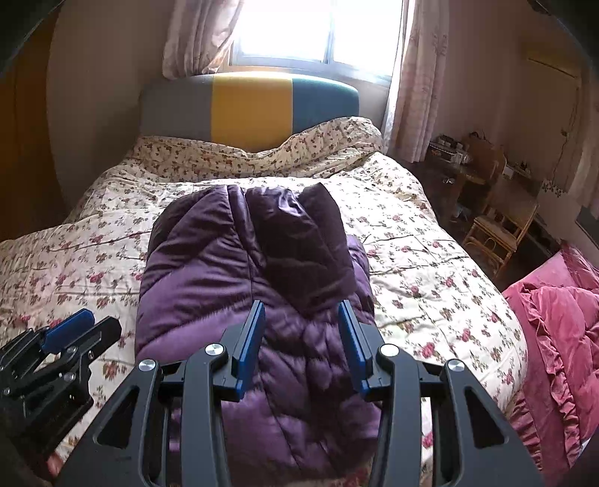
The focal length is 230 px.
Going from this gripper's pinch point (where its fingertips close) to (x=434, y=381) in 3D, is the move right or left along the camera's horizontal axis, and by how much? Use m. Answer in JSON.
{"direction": "right", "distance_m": 0.047}

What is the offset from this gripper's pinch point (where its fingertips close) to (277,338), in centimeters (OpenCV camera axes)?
(-1.5, 2.3, 2.1)

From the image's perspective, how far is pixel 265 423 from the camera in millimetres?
111

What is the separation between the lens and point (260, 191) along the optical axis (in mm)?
220

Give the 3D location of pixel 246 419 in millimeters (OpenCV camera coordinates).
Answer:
(-32, 103, 110)

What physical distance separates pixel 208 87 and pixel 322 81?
1.888 feet

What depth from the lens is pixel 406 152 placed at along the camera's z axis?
1285 millimetres

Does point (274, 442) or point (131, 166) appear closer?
point (274, 442)

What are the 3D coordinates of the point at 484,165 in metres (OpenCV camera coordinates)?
(1.516, -0.698, 1.316)

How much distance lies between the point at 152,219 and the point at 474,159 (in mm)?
2170

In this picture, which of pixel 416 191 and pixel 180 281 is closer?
pixel 180 281

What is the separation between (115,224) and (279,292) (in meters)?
0.461

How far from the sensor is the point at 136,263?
12.93 inches

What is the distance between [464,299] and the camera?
34.4 cm

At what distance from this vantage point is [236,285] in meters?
0.178

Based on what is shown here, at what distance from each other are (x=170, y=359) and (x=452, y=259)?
531mm

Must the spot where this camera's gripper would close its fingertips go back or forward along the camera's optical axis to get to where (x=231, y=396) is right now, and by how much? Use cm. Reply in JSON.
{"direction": "back", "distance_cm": 6.6}

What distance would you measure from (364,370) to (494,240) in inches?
61.95

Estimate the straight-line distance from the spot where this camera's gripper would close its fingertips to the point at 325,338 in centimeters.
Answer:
3.5

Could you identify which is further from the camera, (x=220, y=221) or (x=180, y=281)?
(x=220, y=221)

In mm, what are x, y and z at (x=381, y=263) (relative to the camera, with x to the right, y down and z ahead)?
(151, 23, 400)

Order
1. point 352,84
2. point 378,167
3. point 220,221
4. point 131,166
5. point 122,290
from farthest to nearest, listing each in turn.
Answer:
point 352,84
point 378,167
point 131,166
point 122,290
point 220,221

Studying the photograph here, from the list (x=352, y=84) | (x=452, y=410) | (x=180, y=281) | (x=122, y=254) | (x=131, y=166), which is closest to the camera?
(x=452, y=410)

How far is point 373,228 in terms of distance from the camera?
48.7 cm

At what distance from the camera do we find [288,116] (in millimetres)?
968

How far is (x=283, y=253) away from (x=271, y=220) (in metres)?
0.032

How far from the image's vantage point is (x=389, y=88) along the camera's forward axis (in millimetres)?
1197
